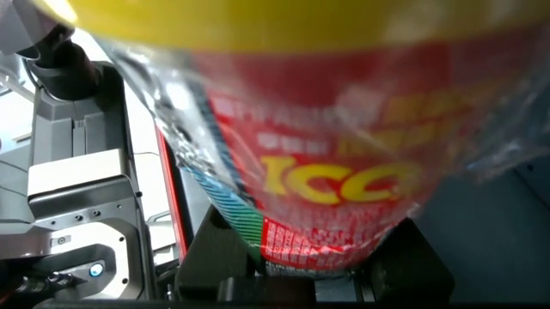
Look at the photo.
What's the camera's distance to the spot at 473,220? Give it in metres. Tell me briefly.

The spot at 473,220 lies at roughly 0.237 m from the camera.

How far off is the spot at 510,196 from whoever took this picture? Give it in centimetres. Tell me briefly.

Measured from the camera, the spot at 510,196 is 24.1 cm away.

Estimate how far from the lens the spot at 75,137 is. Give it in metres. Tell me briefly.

The camera is separated from the spot at 75,137 by 0.462 m.

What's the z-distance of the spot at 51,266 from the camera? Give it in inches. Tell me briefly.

From the viewpoint of this photo, the spot at 51,266 is 15.1 in away.

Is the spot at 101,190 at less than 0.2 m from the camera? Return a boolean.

false

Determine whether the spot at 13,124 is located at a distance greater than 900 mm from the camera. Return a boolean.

true

